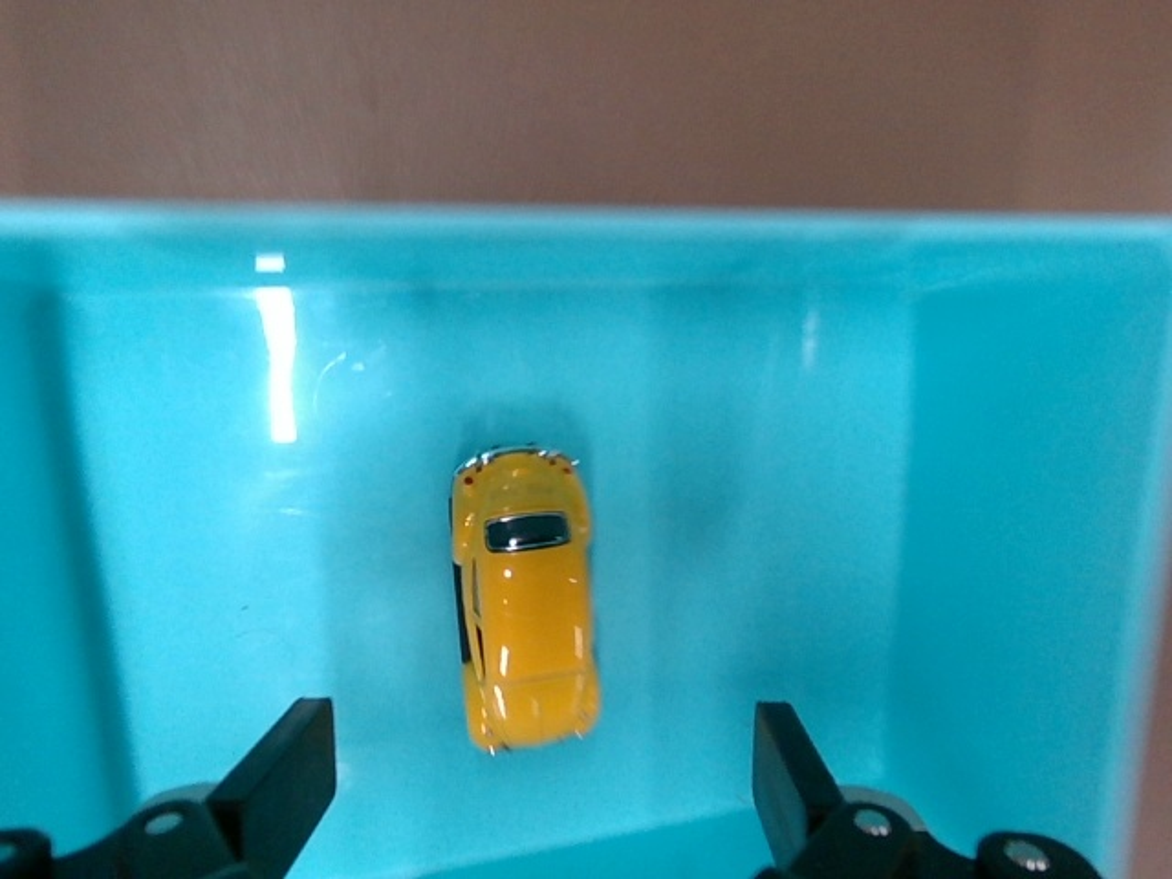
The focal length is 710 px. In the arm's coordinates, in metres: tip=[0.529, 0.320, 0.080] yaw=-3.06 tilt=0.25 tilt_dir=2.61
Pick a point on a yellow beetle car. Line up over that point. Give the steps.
Yellow beetle car: pixel (524, 618)
Going straight down, the gripper lands at: (523, 618)
Gap right in the image: about 0.001 m
Gap up in the image: about 0.001 m
Image right, in the arm's axes = (cos(yaw), sin(yaw)) = (cos(-3.06), sin(-3.06)) = (-0.997, -0.082)
Image up, in the arm's axes = (-sin(yaw), cos(yaw)) = (0.082, -0.997)
Move = gap right * image right + gap up * image up = 0.001 * (-0.997, -0.082) + 0.001 * (0.082, -0.997) = (-0.001, -0.001) m
Target = tip + move = (0.529, 0.320) + (-0.001, -0.001) = (0.528, 0.319) m
Length of the move = sqrt((-0.001)^2 + (-0.001)^2) = 0.001 m
Lined up already (within 0.02 m)? 0.001 < 0.02, so yes
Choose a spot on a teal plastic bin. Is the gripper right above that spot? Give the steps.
Teal plastic bin: pixel (989, 458)
Going straight down, the gripper lands at: (523, 618)
Gap right in the image: about 0.163 m
Gap up in the image: about 0.037 m
Image right, in the arm's axes = (cos(yaw), sin(yaw)) = (cos(-3.06), sin(-3.06)) = (-0.997, -0.082)
Image up, in the arm's axes = (-sin(yaw), cos(yaw)) = (0.082, -0.997)
Move = gap right * image right + gap up * image up = 0.163 * (-0.997, -0.082) + 0.037 * (0.082, -0.997) = (-0.159, -0.050) m
Target = tip + move = (0.529, 0.320) + (-0.159, -0.050) = (0.370, 0.270) m
Length of the move = sqrt((-0.159)^2 + (-0.050)^2) = 0.167 m
Lined up (within 0.02 m)? 0.167 >= 0.02, so no
